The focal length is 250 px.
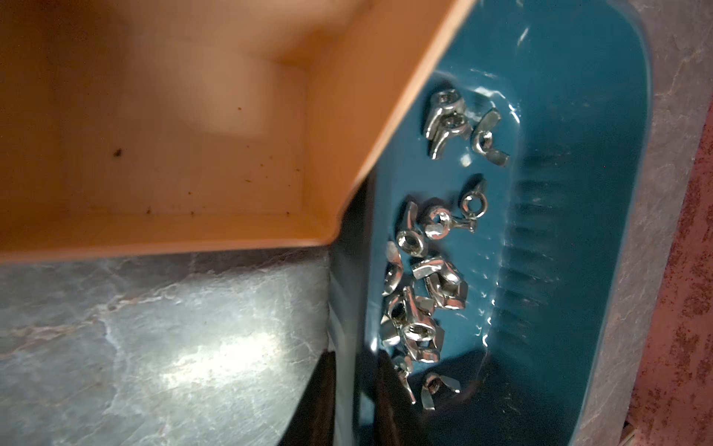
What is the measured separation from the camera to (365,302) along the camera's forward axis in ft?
0.248

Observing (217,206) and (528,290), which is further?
(528,290)

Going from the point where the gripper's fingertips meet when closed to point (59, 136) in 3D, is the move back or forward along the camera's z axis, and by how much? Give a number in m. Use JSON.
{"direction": "back", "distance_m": 0.017}

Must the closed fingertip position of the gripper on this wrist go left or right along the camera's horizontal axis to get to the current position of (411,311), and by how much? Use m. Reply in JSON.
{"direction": "right", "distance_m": 0.035}

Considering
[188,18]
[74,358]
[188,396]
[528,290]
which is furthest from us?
[528,290]

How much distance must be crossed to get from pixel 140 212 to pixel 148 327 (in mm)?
51

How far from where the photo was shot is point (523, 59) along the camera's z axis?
13.5cm

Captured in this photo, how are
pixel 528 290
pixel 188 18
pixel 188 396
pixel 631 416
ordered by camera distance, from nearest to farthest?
pixel 188 18 → pixel 188 396 → pixel 528 290 → pixel 631 416

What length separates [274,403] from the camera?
0.458 ft

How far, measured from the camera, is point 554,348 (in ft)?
0.557

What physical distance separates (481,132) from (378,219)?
0.408ft

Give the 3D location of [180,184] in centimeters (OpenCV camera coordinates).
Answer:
(-6.7, -1.3, 9.6)

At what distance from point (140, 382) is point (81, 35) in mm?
126

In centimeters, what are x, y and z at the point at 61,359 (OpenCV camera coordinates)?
(-11.4, 5.1, 9.7)

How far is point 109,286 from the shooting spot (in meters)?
0.100

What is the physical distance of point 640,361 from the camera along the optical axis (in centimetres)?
43.0

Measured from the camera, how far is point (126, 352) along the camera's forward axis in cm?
10.6

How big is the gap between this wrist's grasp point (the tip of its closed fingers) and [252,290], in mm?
61

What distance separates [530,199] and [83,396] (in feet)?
0.867

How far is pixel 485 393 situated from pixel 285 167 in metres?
0.215

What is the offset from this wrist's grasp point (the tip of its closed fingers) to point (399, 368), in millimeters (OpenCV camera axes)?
(30, 39, 66)

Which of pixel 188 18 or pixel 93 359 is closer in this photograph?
pixel 188 18

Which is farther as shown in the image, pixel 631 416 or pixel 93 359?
pixel 631 416

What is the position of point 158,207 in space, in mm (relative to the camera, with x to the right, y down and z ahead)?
(-73, -4, 93)

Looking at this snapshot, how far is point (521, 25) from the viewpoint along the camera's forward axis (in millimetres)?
109

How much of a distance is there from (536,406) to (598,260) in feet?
0.340

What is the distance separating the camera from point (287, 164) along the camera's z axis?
0.111 m
